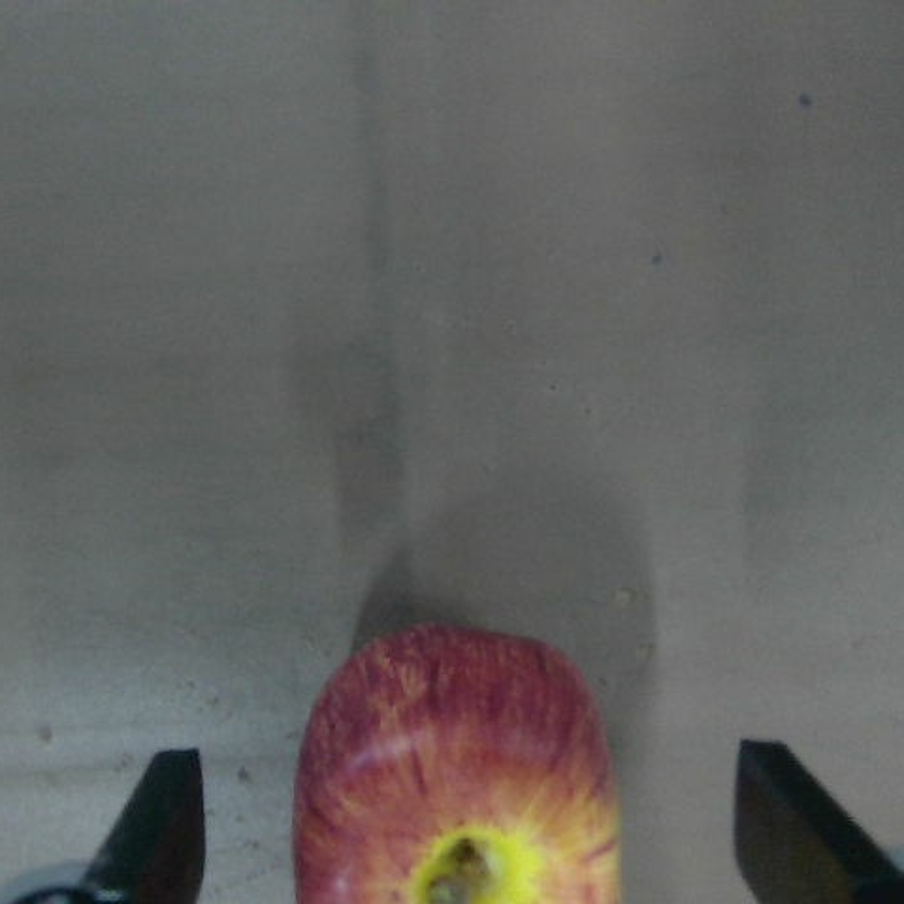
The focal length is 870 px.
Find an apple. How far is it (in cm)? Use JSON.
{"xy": [456, 773], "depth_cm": 14.2}
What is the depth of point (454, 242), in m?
0.196
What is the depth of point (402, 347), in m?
0.198
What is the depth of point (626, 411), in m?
0.199
